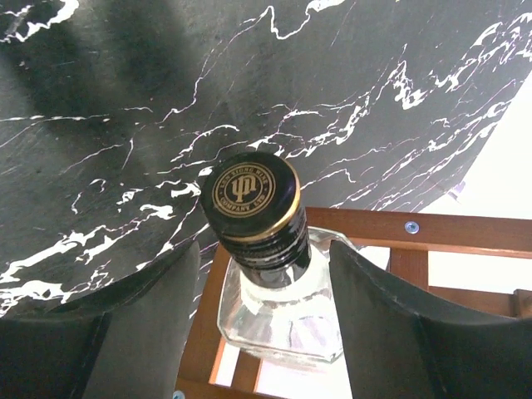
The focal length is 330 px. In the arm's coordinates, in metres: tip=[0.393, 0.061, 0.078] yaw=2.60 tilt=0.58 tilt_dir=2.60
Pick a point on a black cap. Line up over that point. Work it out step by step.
Black cap: pixel (253, 211)
Where the gripper would land: (263, 246)
Error right in the picture ≈ -0.017 m
Error up in the picture ≈ 0.059 m
Picture right, in the arm's axes = (cos(yaw), sin(yaw)) = (cos(2.60), sin(2.60)) = (-0.857, 0.516)
Picture up, in the arm's axes = (-sin(yaw), cos(yaw)) = (-0.516, -0.857)
Move = error right × picture right + error up × picture up = -0.017 × (-0.857, 0.516) + 0.059 × (-0.516, -0.857) = (-0.016, -0.059) m
New position = tip + move = (0.393, 0.061) + (-0.016, -0.059) = (0.377, 0.002) m
Distance to move = √((-0.016)² + (-0.059)²) = 0.061 m
Lined up already (within 0.02 m)? 0.061 ≥ 0.02, so no
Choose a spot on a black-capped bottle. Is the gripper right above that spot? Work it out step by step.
Black-capped bottle: pixel (283, 273)
Where the gripper would land: (263, 246)
Error right in the picture ≈ -0.009 m (as if seen from straight overhead; perspective puts the point's pixel right of the landing spot)
Error up in the picture ≈ 0.024 m (as if seen from straight overhead; perspective puts the point's pixel below the landing spot)
Picture right, in the arm's axes = (cos(yaw), sin(yaw)) = (cos(2.60), sin(2.60)) = (-0.857, 0.516)
Picture up, in the arm's axes = (-sin(yaw), cos(yaw)) = (-0.516, -0.857)
Move = error right × picture right + error up × picture up = -0.009 × (-0.857, 0.516) + 0.024 × (-0.516, -0.857) = (-0.005, -0.025) m
New position = tip + move = (0.393, 0.061) + (-0.005, -0.025) = (0.388, 0.036) m
Distance to move = √((-0.005)² + (-0.025)²) = 0.025 m
Lined up (within 0.02 m)? 0.025 ≥ 0.02, so no
